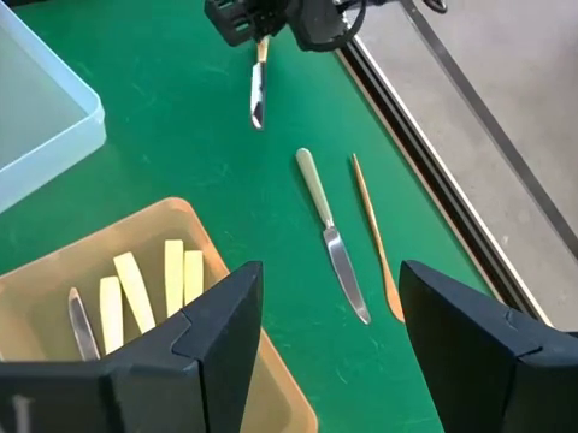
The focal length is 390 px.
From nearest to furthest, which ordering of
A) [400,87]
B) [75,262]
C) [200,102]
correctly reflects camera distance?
1. [75,262]
2. [200,102]
3. [400,87]

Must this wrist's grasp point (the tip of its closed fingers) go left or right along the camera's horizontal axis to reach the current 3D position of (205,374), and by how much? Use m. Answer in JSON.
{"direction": "left", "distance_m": 0.028}

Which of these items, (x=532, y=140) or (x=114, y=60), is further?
(x=532, y=140)

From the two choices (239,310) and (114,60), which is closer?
(239,310)

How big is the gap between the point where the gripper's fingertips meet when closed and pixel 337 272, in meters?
0.34

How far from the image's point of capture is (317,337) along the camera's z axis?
0.42 meters

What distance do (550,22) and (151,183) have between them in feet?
7.99

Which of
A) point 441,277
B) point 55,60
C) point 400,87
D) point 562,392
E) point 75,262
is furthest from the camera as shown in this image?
point 400,87

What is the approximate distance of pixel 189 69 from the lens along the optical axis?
508 millimetres

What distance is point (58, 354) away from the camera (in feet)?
1.22

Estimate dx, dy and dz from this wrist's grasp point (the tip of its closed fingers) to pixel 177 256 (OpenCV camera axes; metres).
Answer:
(-0.130, 0.023, 0.302)

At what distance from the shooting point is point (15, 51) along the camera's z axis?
47.1cm

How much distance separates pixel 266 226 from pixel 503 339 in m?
0.39

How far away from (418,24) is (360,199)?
170.5cm

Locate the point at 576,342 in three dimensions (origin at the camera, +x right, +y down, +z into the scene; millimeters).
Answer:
(49, 21, 64)

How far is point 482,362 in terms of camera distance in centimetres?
7.0

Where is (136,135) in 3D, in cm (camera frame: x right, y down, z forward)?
(-17.7, -9.5, 46.3)

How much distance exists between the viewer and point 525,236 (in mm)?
1511

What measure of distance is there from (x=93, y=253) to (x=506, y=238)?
152.1 cm

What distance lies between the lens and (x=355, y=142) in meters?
0.51

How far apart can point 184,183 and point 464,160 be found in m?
1.43

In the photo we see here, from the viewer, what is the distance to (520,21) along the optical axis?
1.98 meters

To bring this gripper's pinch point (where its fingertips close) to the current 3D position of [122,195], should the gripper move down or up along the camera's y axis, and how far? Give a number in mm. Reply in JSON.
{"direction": "up", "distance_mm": 41}

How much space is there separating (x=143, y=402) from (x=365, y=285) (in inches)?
16.73

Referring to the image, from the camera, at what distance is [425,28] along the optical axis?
183.3cm

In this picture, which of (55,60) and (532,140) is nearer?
(55,60)

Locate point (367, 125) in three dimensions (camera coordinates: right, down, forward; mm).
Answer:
(107, -123, 525)
